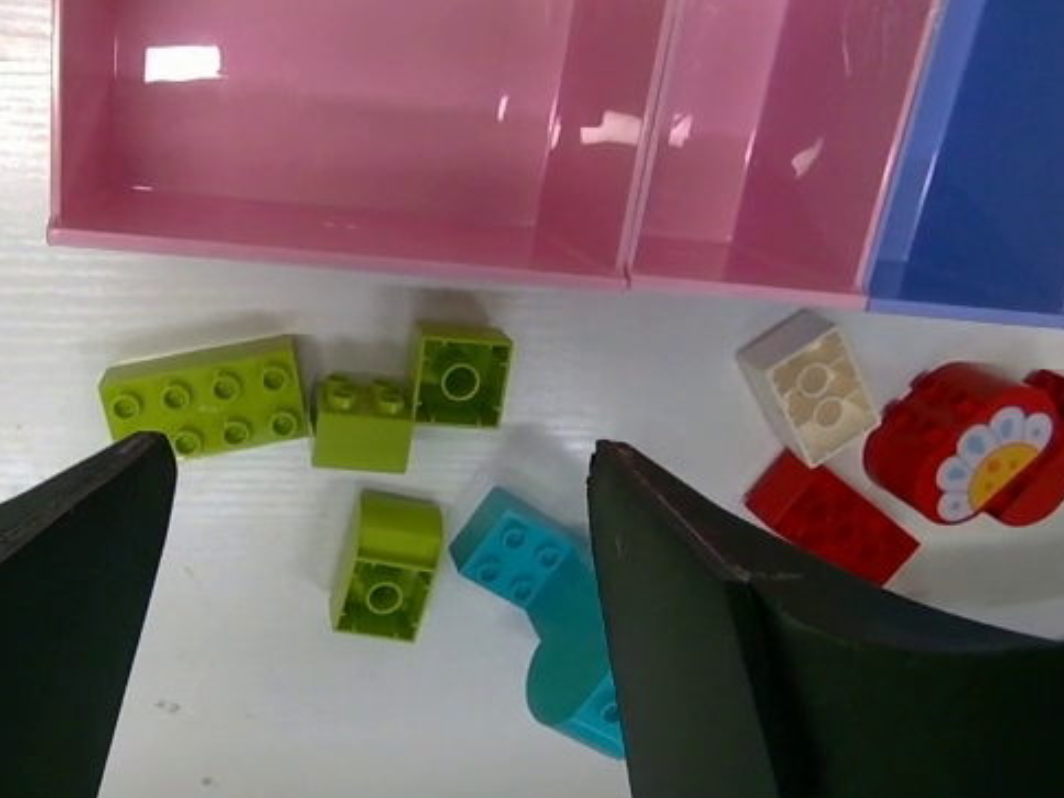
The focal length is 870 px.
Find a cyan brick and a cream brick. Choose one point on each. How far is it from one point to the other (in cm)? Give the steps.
Cyan brick: pixel (550, 605), depth ≈ 31.3 cm
Cream brick: pixel (805, 385), depth ≈ 31.3 cm
Offset in the image plane ≈ 12.3 cm
Depth offset = 31.3 - 31.3 = 0.0 cm
Distance = √(offset in the image plane² + depth offset²) = √(12.3² + 0.0²) = 12.3 cm
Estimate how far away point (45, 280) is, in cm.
27.9
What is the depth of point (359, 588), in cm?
31.3
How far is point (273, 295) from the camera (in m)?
0.293
